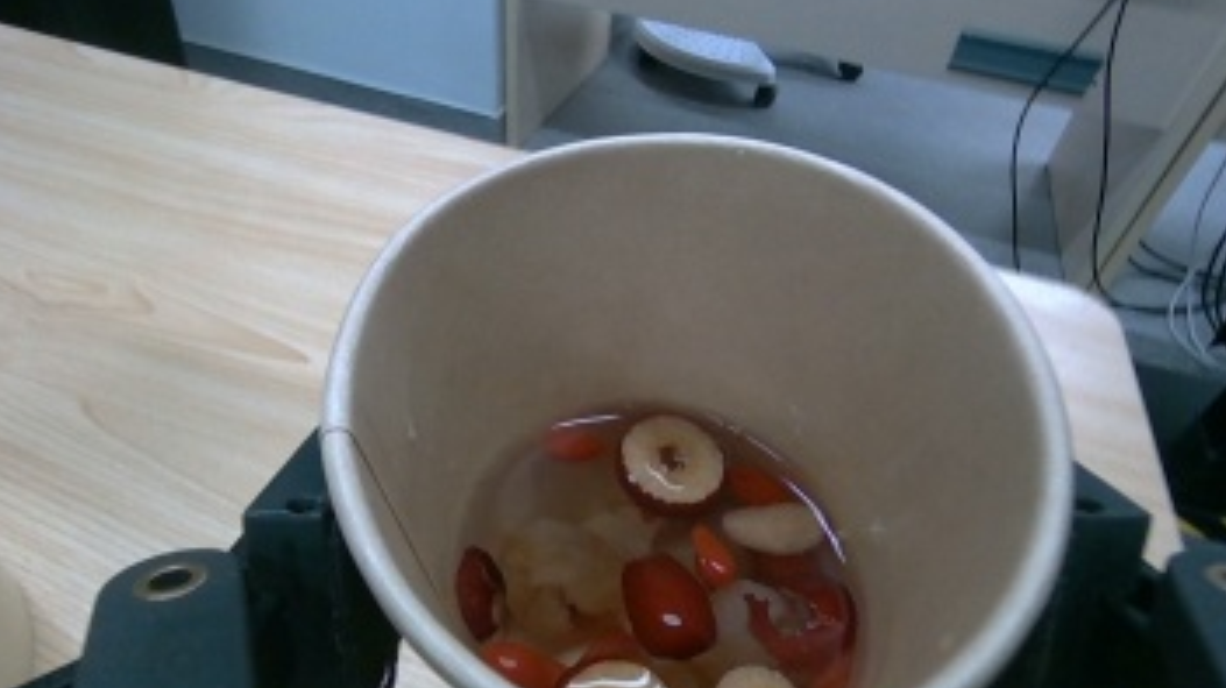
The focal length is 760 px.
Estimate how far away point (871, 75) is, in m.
2.069
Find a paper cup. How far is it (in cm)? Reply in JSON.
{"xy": [686, 284], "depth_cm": 11.8}
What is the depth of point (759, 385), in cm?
12.8
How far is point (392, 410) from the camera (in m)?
0.087
